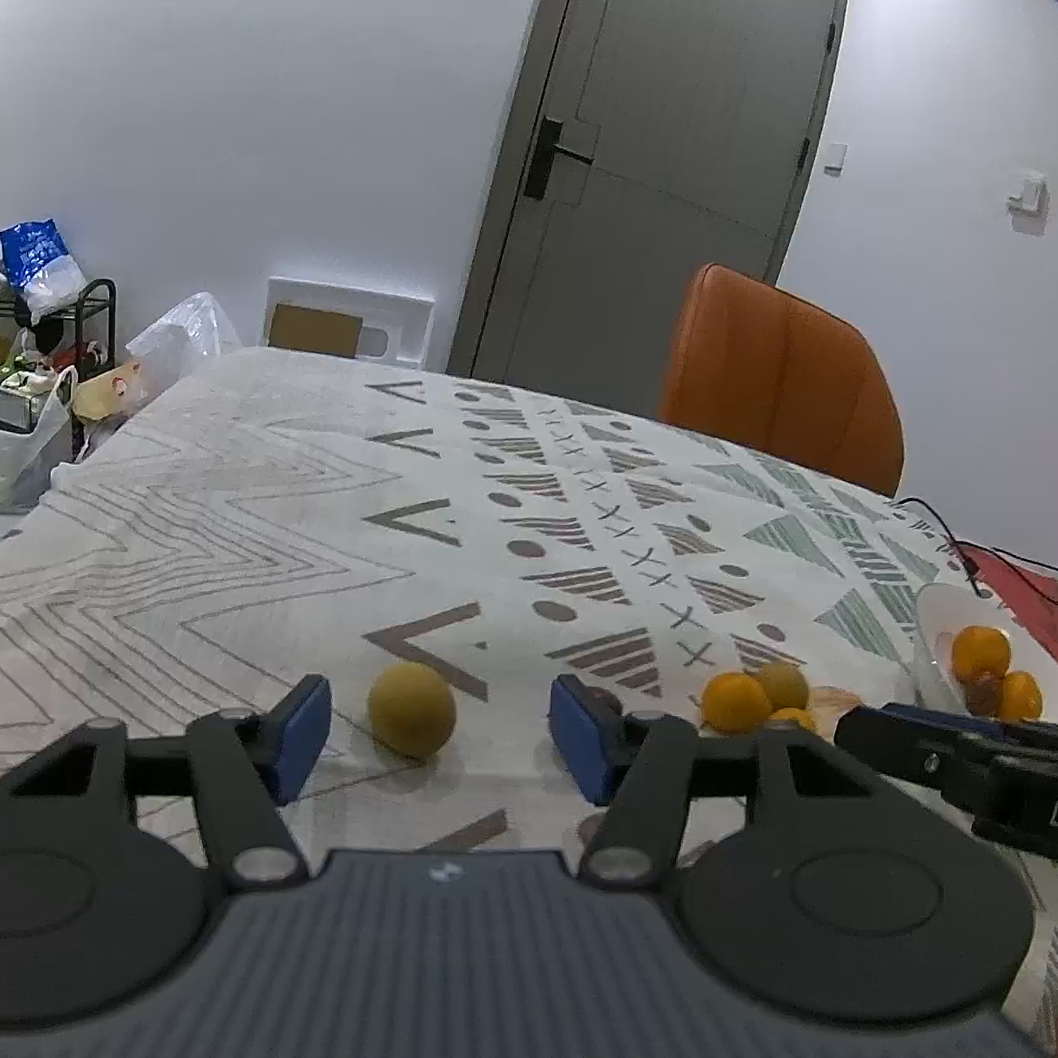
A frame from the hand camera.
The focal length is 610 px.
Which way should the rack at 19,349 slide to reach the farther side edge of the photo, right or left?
Right
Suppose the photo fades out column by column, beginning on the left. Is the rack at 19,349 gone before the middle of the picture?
Yes
